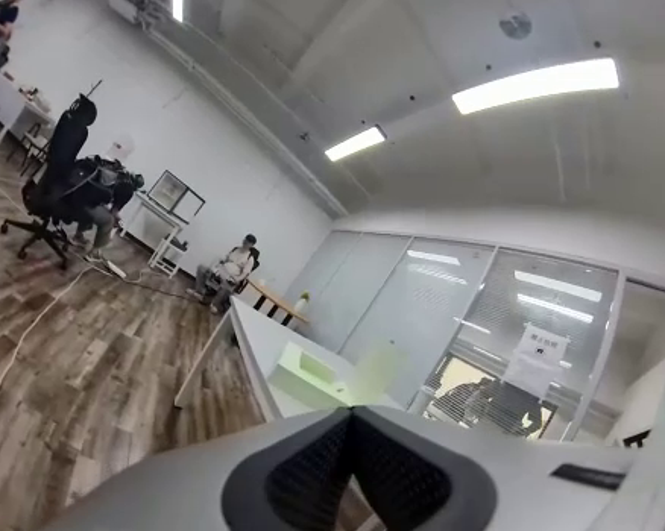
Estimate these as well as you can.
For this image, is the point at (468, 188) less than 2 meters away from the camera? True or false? False.
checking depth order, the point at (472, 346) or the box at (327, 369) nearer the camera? The box at (327, 369).
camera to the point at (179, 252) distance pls 3.20 meters.
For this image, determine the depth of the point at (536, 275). 1.49 meters.
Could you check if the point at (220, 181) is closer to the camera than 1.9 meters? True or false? False.
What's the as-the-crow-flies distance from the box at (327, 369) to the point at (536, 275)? 1.84 meters.
